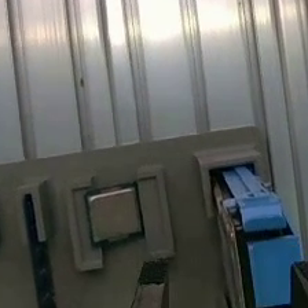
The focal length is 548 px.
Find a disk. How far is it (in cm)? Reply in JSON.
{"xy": [259, 246], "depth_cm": 21.7}
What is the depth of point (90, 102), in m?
0.377
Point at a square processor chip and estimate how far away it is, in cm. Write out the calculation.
Pixel: (114, 215)
Endpoints: (110, 188), (118, 240)
Apparent size = √((118 - 110)² + (240 - 188)²) = 53 px
Real size ≈ 3.4 cm
Distance from the camera = focal length · real size / apparent size = 548 · 3.4 / 53 = 35.2 cm
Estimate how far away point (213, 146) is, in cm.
36.7
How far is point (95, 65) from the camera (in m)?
0.377
